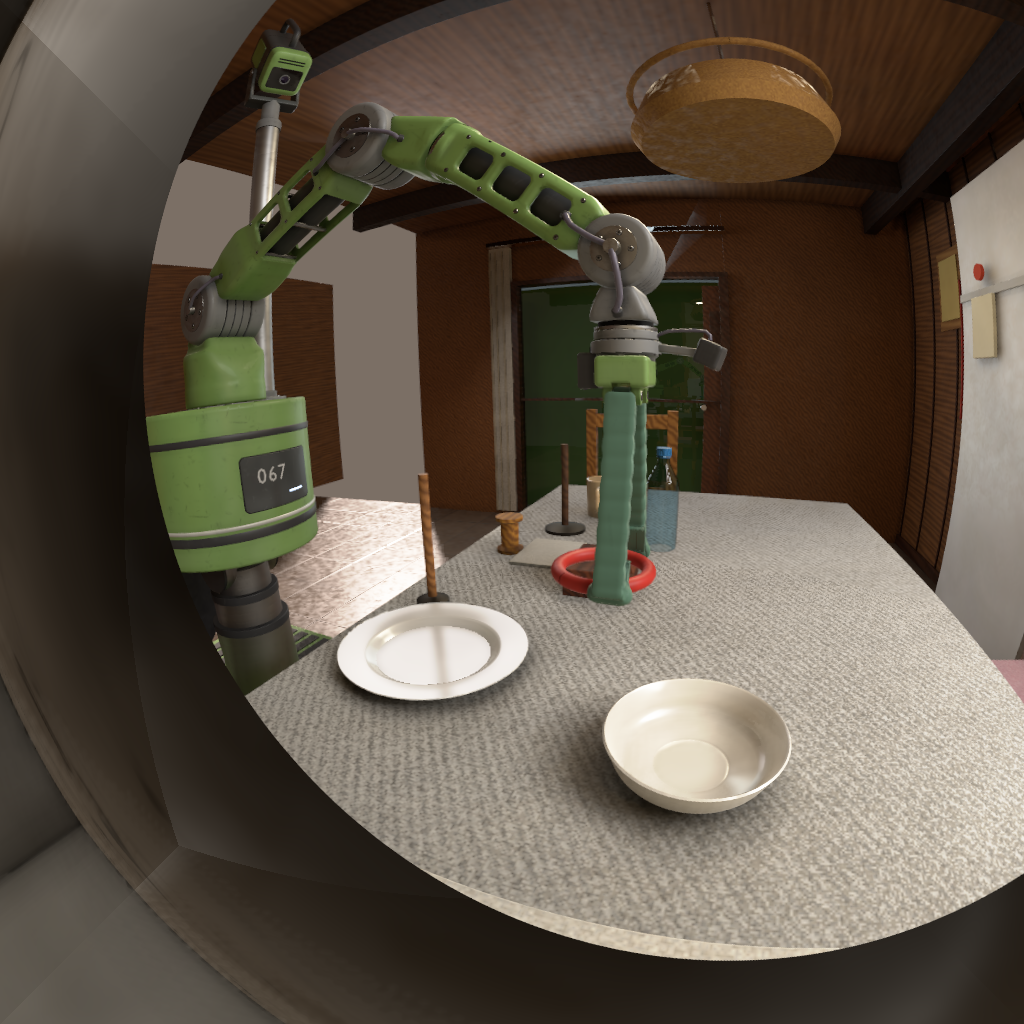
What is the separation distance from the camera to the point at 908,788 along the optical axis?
316 mm

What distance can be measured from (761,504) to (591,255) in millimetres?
1211

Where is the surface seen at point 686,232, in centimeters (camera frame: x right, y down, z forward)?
(130.5, -209.0, 312.5)

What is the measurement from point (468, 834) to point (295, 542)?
596 millimetres

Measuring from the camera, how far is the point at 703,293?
10.623 ft

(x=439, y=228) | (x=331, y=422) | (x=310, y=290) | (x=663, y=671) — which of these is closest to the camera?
(x=663, y=671)

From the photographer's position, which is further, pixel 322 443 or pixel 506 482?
pixel 322 443

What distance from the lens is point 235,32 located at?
0.9 centimetres

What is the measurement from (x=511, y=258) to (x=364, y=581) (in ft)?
9.22

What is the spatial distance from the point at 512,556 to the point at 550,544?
0.316ft

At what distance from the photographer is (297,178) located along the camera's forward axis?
1.764ft

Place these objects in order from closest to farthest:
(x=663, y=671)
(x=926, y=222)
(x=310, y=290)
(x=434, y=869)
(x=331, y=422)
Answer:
(x=434, y=869) → (x=663, y=671) → (x=926, y=222) → (x=310, y=290) → (x=331, y=422)

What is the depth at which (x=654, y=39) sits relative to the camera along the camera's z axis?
1267 mm

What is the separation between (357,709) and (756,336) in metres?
3.65

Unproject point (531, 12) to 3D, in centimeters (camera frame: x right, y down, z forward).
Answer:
(7.2, -184.4, 115.2)

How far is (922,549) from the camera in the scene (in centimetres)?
258.4

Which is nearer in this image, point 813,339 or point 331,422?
point 813,339

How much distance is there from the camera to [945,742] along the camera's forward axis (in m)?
0.35

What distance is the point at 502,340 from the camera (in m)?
3.87

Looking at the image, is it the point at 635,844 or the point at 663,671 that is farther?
the point at 663,671

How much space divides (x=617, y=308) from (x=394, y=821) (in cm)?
49.9

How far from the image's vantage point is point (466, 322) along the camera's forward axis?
402.7 centimetres

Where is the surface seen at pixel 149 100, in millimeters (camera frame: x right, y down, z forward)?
(-15, -17, 11)
